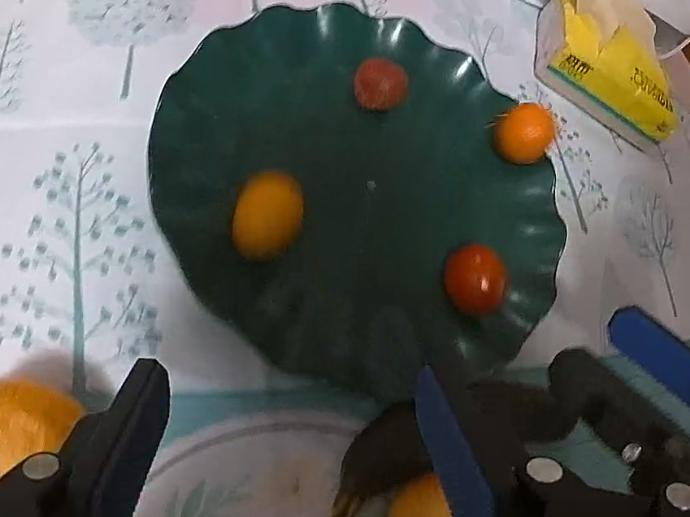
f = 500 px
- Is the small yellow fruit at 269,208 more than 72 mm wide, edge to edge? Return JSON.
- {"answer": false}
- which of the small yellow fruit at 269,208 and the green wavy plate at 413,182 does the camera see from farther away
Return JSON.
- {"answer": "green wavy plate"}
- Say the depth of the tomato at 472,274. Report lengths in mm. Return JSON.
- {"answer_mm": 240}
